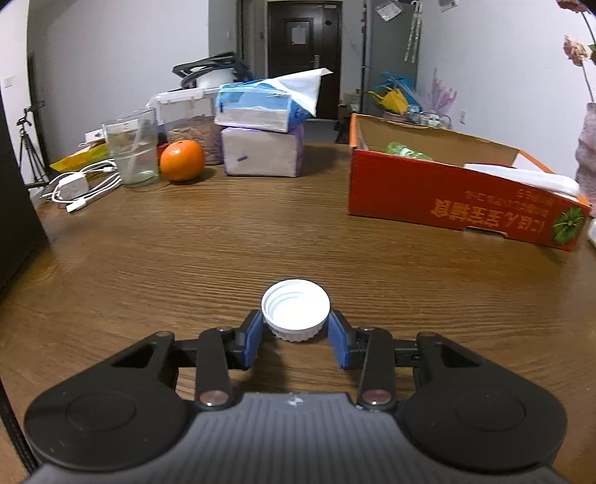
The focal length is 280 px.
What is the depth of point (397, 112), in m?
2.088
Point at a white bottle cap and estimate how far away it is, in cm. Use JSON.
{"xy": [297, 306], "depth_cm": 15.7}
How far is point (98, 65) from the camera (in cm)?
189.4
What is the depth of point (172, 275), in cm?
20.4
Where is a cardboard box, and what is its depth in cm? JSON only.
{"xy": [441, 194], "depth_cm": 23.7}
